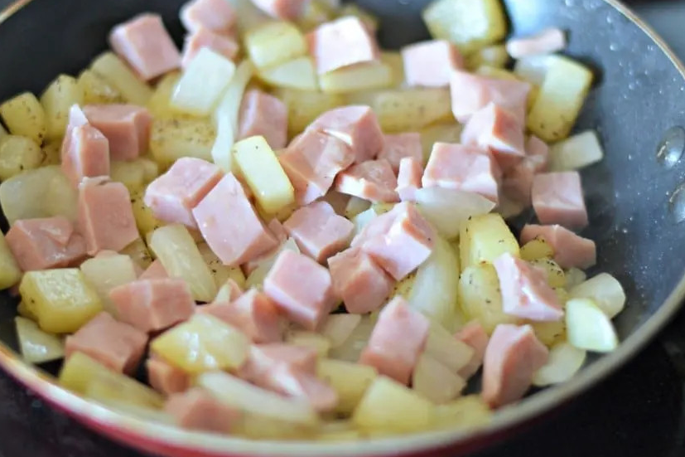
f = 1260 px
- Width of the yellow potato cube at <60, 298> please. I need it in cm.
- 1.8 cm
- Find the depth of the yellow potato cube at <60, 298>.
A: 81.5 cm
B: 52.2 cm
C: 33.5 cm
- C
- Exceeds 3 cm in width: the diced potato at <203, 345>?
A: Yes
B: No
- B
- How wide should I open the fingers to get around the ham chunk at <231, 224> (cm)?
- 1.6 cm
